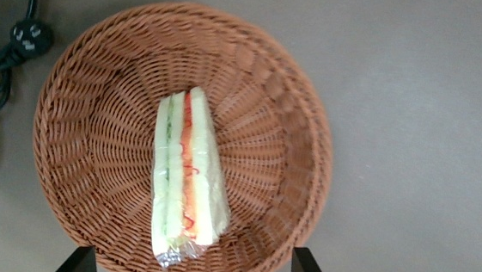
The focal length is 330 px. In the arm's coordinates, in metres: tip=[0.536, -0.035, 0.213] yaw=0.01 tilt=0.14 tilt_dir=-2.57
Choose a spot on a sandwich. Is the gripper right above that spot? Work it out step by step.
Sandwich: at (187, 179)
Where the gripper would land: (230, 152)
Gap right in the image ≈ -0.030 m
Gap up in the image ≈ -0.005 m
Image right, in the arm's axes = (cos(yaw), sin(yaw)) = (cos(0.01), sin(0.01)) = (1.000, 0.010)
Image up, in the arm's axes = (-sin(yaw), cos(yaw)) = (-0.010, 1.000)
Move = gap right × image right + gap up × image up = -0.030 × (1.000, 0.010) + (-0.005) × (-0.010, 1.000) = (-0.030, -0.005) m
Target = tip + move = (0.536, -0.035) + (-0.030, -0.005) = (0.506, -0.040) m
Length of the move = √((-0.030)² + (-0.005)²) = 0.030 m
Lined up (within 0.02 m)? 0.030 ≥ 0.02, so no
